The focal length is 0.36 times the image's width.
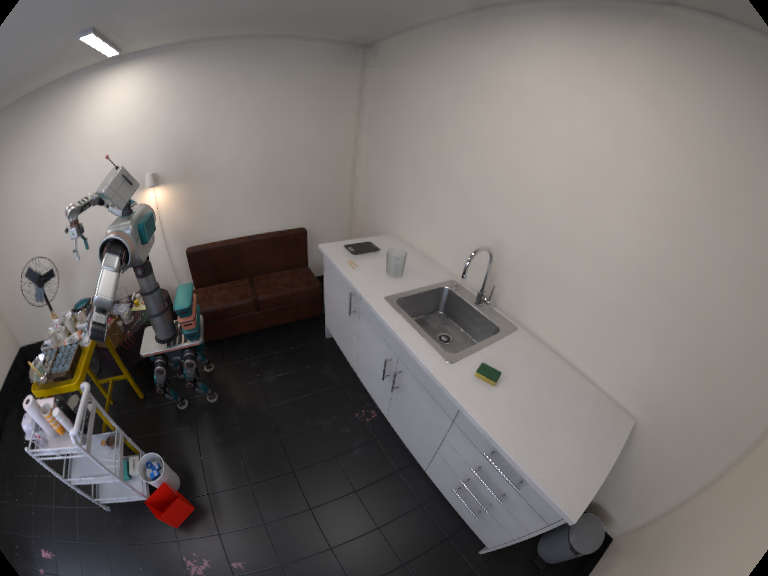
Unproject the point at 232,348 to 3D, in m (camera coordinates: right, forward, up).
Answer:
(-1.340, 2.192, -0.535)

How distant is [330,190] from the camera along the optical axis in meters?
2.572

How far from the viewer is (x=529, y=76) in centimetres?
92.0

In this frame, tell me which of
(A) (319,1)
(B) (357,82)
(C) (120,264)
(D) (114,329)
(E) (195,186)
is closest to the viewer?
(C) (120,264)

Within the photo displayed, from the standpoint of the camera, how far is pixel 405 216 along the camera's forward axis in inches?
80.84

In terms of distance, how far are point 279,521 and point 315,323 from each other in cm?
180.3

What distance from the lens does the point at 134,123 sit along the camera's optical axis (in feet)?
4.263

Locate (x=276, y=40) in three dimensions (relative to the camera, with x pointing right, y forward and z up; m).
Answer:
(-0.888, 1.550, 2.044)

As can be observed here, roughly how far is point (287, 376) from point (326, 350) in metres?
0.428

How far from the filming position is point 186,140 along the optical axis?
5.387ft

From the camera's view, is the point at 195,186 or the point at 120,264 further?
the point at 195,186

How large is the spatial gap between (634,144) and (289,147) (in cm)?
242.2

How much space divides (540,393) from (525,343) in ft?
1.033

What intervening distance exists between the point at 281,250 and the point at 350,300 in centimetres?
123.8

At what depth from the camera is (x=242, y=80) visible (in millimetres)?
1622

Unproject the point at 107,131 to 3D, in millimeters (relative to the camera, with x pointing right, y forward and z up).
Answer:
(-2194, 1176, 1242)

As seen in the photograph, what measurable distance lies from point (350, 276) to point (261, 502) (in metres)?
1.468

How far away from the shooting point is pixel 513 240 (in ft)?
4.235

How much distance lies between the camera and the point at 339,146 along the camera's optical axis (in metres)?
2.379

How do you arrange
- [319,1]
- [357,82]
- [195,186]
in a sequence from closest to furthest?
[319,1]
[195,186]
[357,82]

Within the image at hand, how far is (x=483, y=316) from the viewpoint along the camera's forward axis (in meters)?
1.411

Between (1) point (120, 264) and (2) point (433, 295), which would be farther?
(2) point (433, 295)

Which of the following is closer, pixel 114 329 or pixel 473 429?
pixel 473 429
